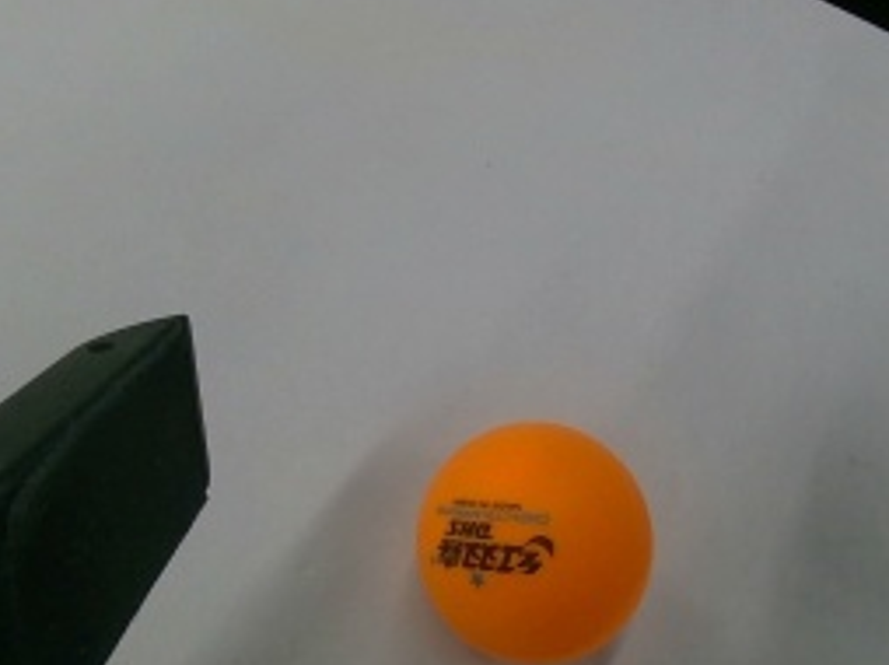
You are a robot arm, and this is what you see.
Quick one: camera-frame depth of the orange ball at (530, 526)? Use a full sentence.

Measured from the camera, the orange ball at (530, 526) is 11.3 centimeters away.

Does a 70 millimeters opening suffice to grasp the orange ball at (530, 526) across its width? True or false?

true

